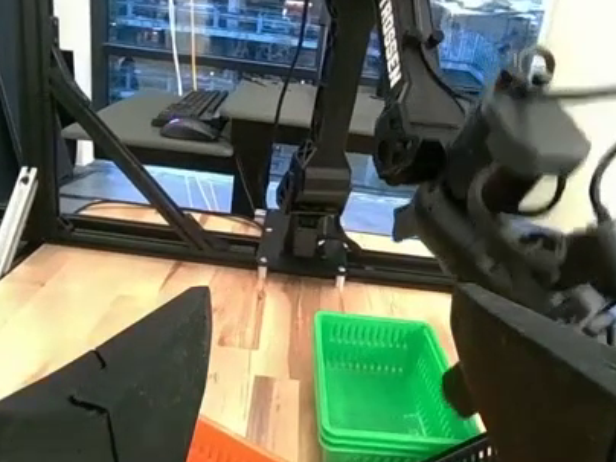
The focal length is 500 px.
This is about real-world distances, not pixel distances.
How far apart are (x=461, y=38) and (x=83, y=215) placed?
10.692 feet

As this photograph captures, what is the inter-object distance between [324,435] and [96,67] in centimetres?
340.4

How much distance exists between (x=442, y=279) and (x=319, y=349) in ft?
1.079

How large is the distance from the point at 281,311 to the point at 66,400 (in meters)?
0.530

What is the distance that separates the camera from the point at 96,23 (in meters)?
3.115

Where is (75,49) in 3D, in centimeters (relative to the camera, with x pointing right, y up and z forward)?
(-143.0, 111.5, 295.4)

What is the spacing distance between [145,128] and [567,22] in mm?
847

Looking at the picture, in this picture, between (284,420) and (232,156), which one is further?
(232,156)

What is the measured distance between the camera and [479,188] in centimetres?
35.3

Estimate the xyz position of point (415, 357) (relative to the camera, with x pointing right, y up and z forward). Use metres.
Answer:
(0.101, -0.119, 0.472)

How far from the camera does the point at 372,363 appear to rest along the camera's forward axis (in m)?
0.479

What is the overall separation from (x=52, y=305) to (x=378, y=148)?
38.2 cm

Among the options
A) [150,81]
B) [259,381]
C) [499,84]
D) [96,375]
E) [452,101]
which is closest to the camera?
[96,375]

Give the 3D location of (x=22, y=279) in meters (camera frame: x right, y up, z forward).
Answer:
(-0.332, -0.056, 0.562)

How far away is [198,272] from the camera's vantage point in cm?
64.3

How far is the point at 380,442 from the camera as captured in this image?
0.337 metres

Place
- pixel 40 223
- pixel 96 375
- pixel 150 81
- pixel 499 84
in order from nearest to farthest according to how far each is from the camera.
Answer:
1. pixel 96 375
2. pixel 499 84
3. pixel 40 223
4. pixel 150 81

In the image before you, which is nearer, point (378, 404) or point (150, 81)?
point (378, 404)

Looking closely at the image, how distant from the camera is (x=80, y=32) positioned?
2.964 m

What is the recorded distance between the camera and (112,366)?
0.221 ft

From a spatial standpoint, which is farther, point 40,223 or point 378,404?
point 40,223

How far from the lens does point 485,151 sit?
0.339 metres

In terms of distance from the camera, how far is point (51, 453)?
0.151 ft
